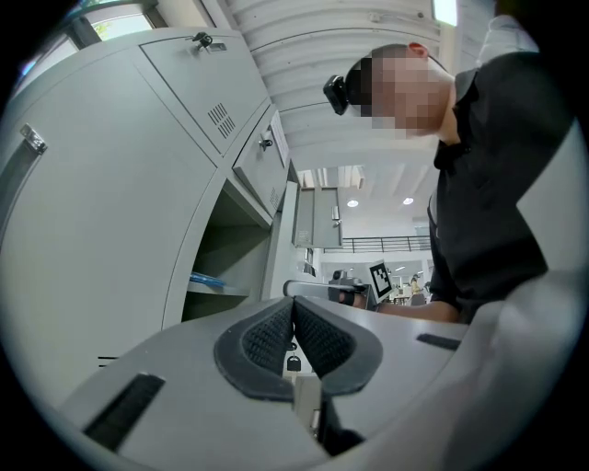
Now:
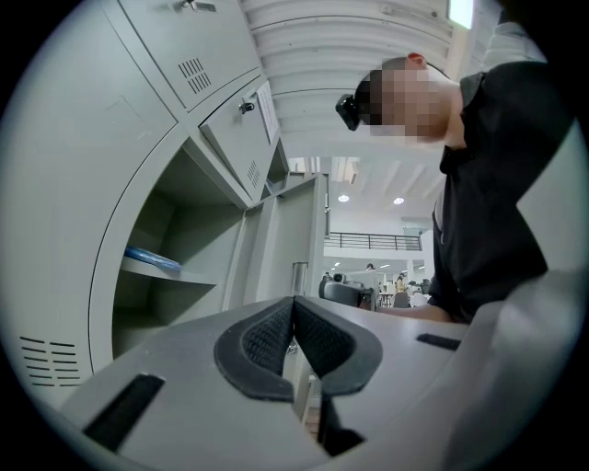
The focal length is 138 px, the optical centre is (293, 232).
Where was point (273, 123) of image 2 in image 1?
[284, 146]
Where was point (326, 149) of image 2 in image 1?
[331, 160]
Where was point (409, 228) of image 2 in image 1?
[421, 228]
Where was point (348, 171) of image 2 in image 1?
[355, 176]
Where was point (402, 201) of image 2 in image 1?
[412, 201]
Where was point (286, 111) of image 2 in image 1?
[291, 127]
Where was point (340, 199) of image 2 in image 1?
[349, 204]
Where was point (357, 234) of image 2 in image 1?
[369, 238]
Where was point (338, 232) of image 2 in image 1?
[349, 237]
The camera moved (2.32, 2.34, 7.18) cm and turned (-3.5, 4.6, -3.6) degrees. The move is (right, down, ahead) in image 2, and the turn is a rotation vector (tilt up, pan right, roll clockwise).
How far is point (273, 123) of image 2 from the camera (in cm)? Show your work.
In image 1: (284, 146)
Lens distortion: too large to triangulate
Depth by eye ≈ 50.3 cm
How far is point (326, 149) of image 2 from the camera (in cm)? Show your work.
In image 1: (331, 160)
Lens distortion: too large to triangulate
Depth by eye ≈ 147.8 cm
